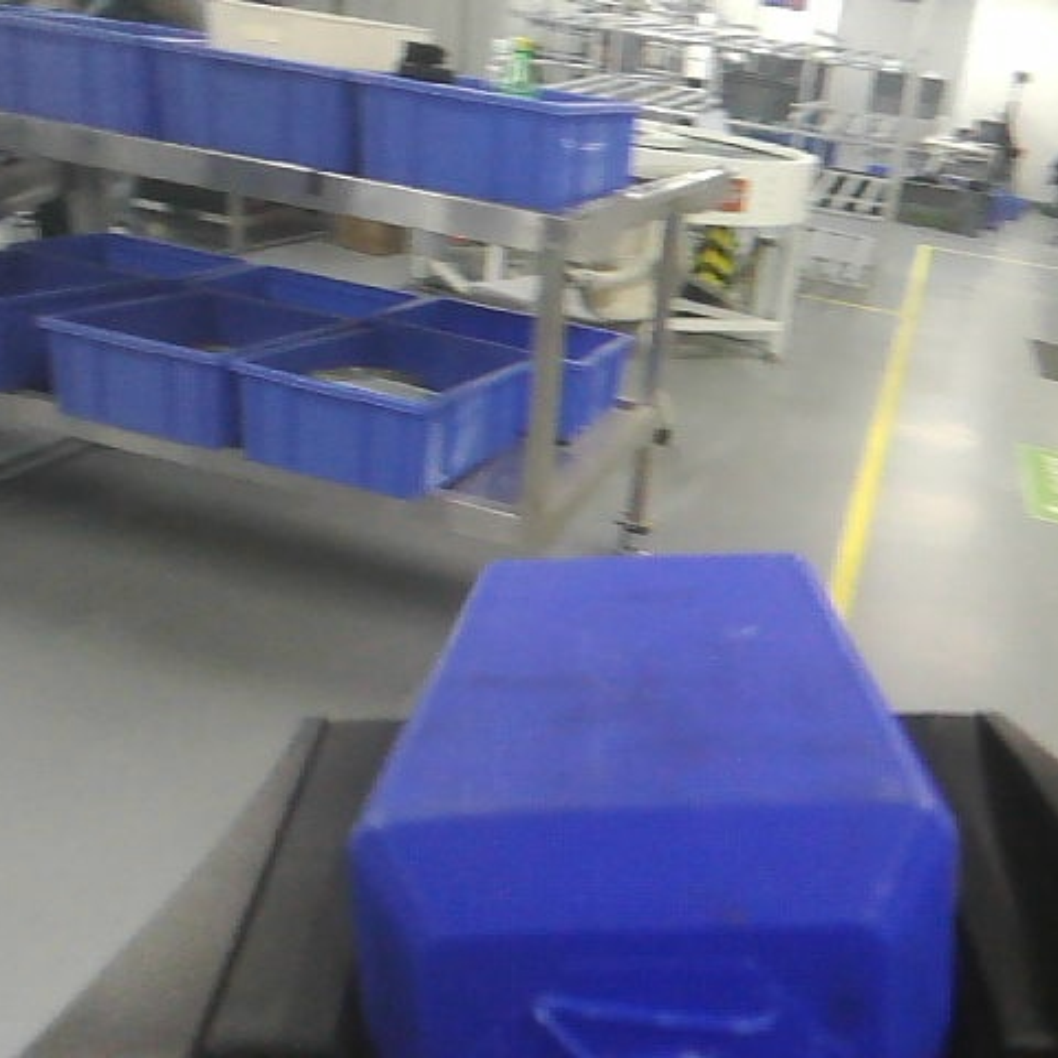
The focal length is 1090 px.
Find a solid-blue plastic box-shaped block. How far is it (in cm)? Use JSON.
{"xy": [655, 827], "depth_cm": 7.4}
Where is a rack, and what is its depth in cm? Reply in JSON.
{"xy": [516, 501], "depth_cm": 180.9}
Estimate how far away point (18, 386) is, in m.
1.913
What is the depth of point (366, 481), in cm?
170.8
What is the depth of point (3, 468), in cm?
256.0
